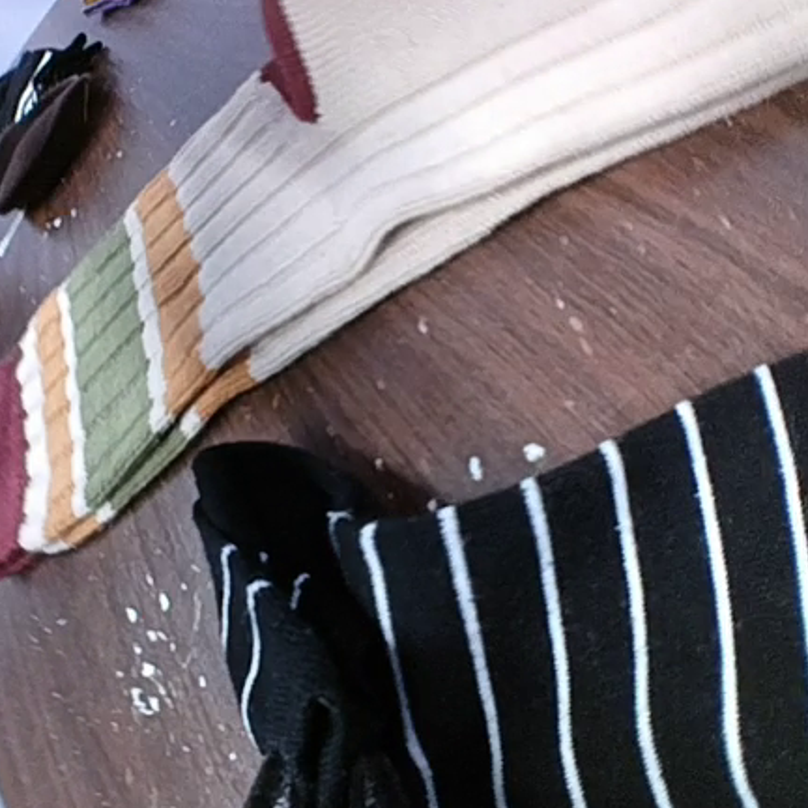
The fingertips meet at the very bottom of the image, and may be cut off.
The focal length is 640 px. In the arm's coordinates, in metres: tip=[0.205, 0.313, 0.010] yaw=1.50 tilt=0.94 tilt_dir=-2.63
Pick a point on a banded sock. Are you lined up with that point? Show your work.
Banded sock: pixel (640, 678)
Spot straight below the gripper: (354, 769)
Error right in the picture ≈ 0.049 m
Error up in the picture ≈ 0.015 m
Picture right, in the arm's axes = (cos(yaw), sin(yaw)) = (cos(1.50), sin(1.50)) = (0.071, 0.997)
Picture up, in the arm's axes = (-sin(yaw), cos(yaw)) = (-0.997, 0.071)
Move = error right * picture right + error up * picture up = 0.049 * (0.071, 0.997) + 0.015 * (-0.997, 0.071) = (-0.011, 0.050) m
Goal = tip + move = (0.205, 0.313) + (-0.011, 0.050) = (0.194, 0.363) m
Length of the move = sqrt((-0.011)^2 + 0.050^2) = 0.051 m
Lined up (within 0.02 m)? 0.051 >= 0.02, so no
